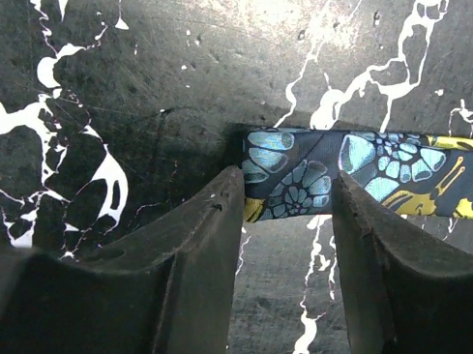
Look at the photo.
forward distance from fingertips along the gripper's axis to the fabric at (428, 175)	2 cm
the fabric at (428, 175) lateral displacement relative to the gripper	6 cm right
